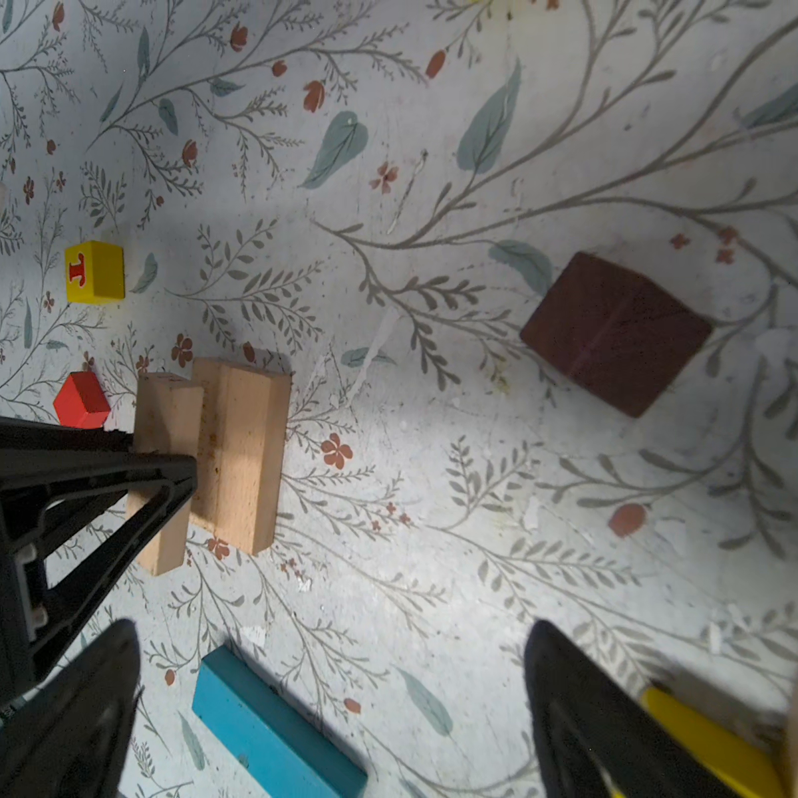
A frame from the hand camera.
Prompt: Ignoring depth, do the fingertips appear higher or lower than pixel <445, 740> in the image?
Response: higher

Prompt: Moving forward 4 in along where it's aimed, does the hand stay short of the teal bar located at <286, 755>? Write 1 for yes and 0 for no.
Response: 0

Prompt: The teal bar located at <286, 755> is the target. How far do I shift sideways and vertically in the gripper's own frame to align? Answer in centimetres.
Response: left by 1.8, down by 13.0

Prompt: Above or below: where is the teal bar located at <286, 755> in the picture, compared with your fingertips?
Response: below

